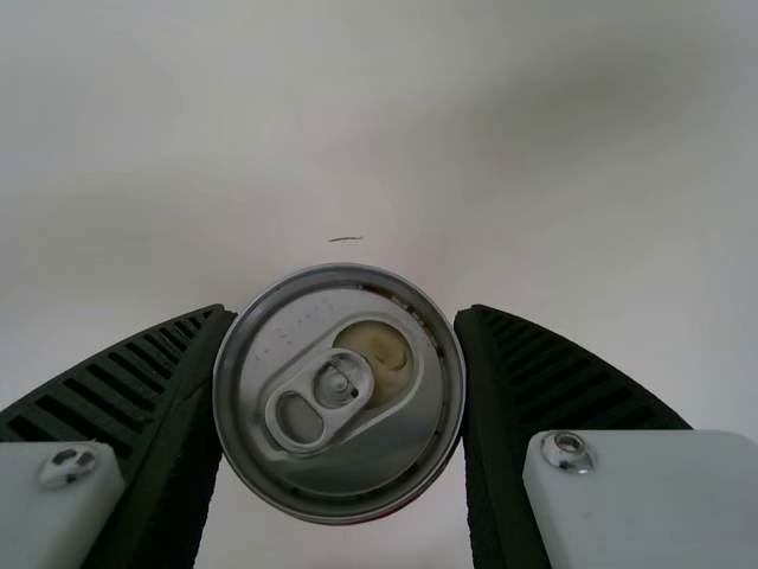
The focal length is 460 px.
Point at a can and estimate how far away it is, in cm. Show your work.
Position in the image: (340, 368)
Edge pixels: (339, 264), (339, 524)
Size in the image = 524 - 264 = 260 px
True size ≈ 5.5 cm
Distance from the camera = focal length * true size / size in the image = 460 * 5.5 / 260 = 9.7 cm
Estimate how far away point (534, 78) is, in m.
0.357
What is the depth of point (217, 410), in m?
0.097
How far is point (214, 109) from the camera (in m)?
0.326
